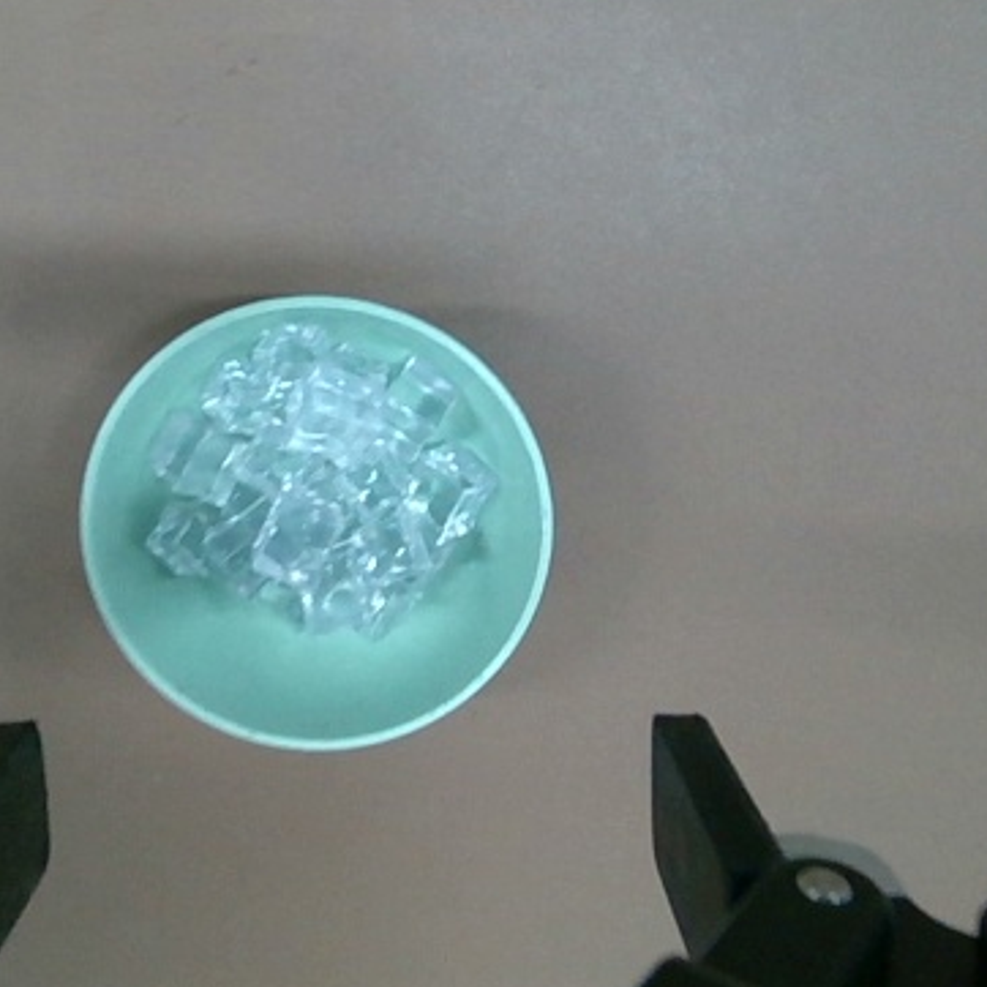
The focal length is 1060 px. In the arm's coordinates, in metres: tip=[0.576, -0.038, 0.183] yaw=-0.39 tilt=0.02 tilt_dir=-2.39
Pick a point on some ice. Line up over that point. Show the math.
Ice: at (323, 500)
Spot straight below the gripper: (383, 473)
Offset right in the picture ≈ -0.019 m
Offset up in the picture ≈ -0.008 m
Picture right, in the arm's axes = (cos(yaw), sin(yaw)) = (cos(-0.39), sin(-0.39)) = (0.925, -0.380)
Picture up, in the arm's axes = (-sin(yaw), cos(yaw)) = (0.380, 0.925)
Move = offset right · picture right + offset up · picture up = -0.019 · (0.925, -0.380) + (-0.008) · (0.380, 0.925) = (-0.021, 0.000) m
Target = tip + move = (0.576, -0.038) + (-0.021, 0.000) = (0.555, -0.038) m
Distance to move = √((-0.021)² + 0.000²) = 0.021 m
Lined up before moving (within 0.02 m)? 0.021 ≥ 0.02, so no
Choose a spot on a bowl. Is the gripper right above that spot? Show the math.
Bowl: at (227, 658)
Spot straight below the gripper: (383, 473)
Offset right in the picture ≈ -0.048 m
Offset up in the picture ≈ -0.053 m
Picture right, in the arm's axes = (cos(yaw), sin(yaw)) = (cos(-0.39), sin(-0.39)) = (0.925, -0.380)
Picture up, in the arm's axes = (-sin(yaw), cos(yaw)) = (0.380, 0.925)
Move = offset right · picture right + offset up · picture up = -0.048 · (0.925, -0.380) + (-0.053) · (0.380, 0.925) = (-0.065, -0.031) m
Target = tip + move = (0.576, -0.038) + (-0.065, -0.031) = (0.511, -0.069) m
Distance to move = √((-0.065)² + (-0.031)²) = 0.072 m
Lined up (within 0.02 m)? 0.072 ≥ 0.02, so no
